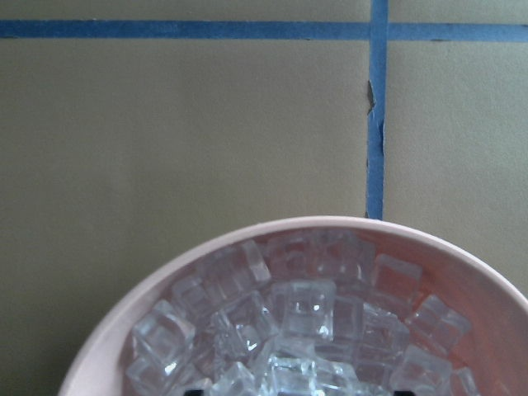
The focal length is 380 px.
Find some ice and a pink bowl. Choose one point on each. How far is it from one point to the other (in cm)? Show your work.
Ice: at (437, 327), depth: about 18.4 cm
Pink bowl: at (493, 348), depth: about 17.5 cm
Difference in the image plane: about 2.3 cm
Depth difference = 18.4 - 17.5 = 0.9 cm
Distance = sqrt(difference in the image plane^2 + depth difference^2) = sqrt(2.3^2 + 0.9^2) = 2.5 cm
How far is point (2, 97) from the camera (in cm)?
21.9
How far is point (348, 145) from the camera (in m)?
0.228
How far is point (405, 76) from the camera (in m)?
0.226
